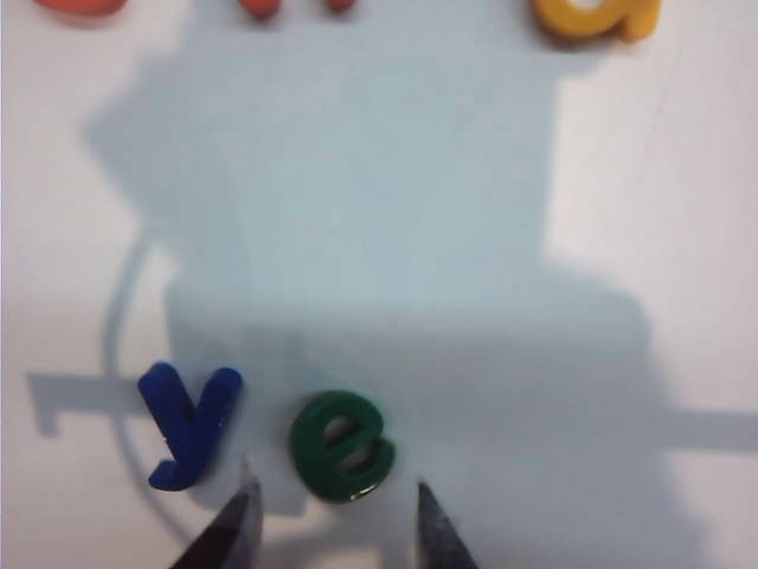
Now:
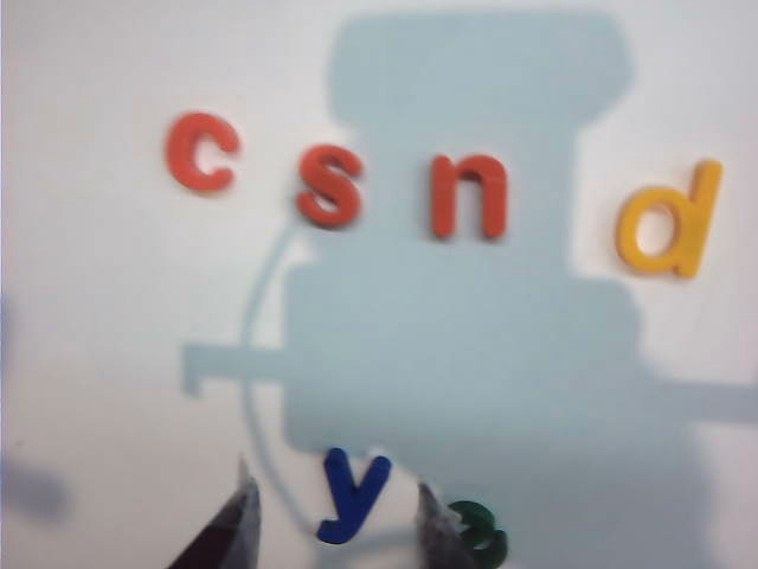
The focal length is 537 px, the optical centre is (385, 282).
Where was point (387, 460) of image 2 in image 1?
[236, 373]
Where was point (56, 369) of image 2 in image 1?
out of view
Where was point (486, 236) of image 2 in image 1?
[332, 9]
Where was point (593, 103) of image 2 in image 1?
out of view
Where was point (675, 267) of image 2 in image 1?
[621, 23]
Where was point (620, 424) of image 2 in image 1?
[550, 285]
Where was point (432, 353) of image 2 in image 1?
[276, 209]
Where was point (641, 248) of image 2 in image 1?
[570, 2]
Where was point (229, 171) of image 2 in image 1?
out of view
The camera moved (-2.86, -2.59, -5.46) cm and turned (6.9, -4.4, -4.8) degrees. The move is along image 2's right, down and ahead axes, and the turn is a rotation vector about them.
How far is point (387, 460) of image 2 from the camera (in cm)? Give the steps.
In image 1: (236, 373)
Lens distortion: small
Corrected for the turn = (236, 373) rotated by (-6.9, 4.4, 4.8) degrees = (266, 427)
Parallax in x = 266 - 387 = -121 px
Pixels from centre = 266 - 385 = -119 px
Depth = (focal length * move right - pixels from centre * move ahead) / parallax = (537 * (-2.86) - (-119) * (-5.46)) / (-121) = (-1535.82 - 649.74) / (-121) = -2185.56 / (-121) = 18.1 cm
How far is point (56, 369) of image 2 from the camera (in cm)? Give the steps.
In image 1: out of view, so can't triangulate
Estimated depth ~ 19.8 cm
